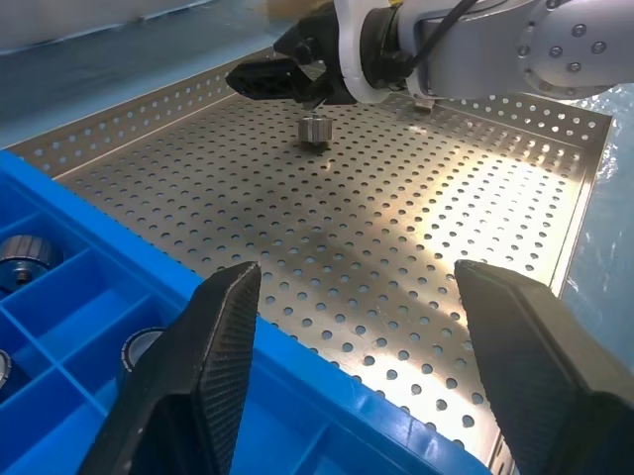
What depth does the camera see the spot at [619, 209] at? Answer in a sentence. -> From the viewpoint of this photo, the spot at [619, 209] is 34.1 centimetres away.
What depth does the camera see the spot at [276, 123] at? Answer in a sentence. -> From the viewpoint of this photo, the spot at [276, 123] is 43.2 centimetres away.
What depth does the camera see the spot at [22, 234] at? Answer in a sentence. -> From the viewpoint of this photo, the spot at [22, 234] is 24.3 centimetres away.
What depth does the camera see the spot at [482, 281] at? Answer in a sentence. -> From the viewpoint of this photo, the spot at [482, 281] is 9.1 centimetres away.
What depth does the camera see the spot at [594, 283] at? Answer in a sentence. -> From the viewpoint of this photo, the spot at [594, 283] is 27.6 centimetres away.
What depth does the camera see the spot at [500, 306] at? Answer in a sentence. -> From the viewpoint of this photo, the spot at [500, 306] is 8.2 centimetres away.
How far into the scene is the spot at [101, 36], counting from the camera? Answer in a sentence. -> Measured from the camera, the spot at [101, 36] is 61.5 centimetres away.
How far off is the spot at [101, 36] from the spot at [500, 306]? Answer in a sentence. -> The actual distance between the spot at [500, 306] and the spot at [101, 36] is close to 74.3 centimetres.
